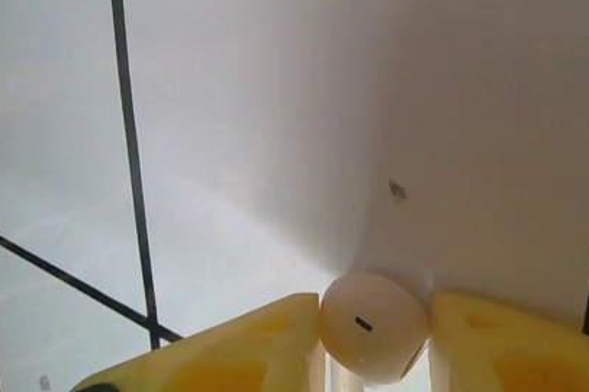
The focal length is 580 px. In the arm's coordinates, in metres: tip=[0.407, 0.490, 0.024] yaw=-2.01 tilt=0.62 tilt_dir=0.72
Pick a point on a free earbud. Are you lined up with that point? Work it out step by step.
Free earbud: pixel (370, 321)
Going straight down, the gripper lands at: (377, 323)
Gap right in the image ≈ 0.000 m
Gap up in the image ≈ 0.001 m
Image right, in the arm's axes = (cos(yaw), sin(yaw)) = (cos(-2.01), sin(-2.01)) = (-0.425, -0.905)
Image up, in the arm's axes = (-sin(yaw), cos(yaw)) = (0.905, -0.425)
Move = gap right * image right + gap up * image up = 0.000 * (-0.425, -0.905) + 0.001 * (0.905, -0.425) = (0.001, 0.000) m
Target = tip + move = (0.407, 0.490) + (0.001, 0.000) = (0.408, 0.490) m
Length of the move = sqrt(0.001^2 + 0.000^2) = 0.001 m
Lined up (within 0.02 m)? 0.001 < 0.02, so yes
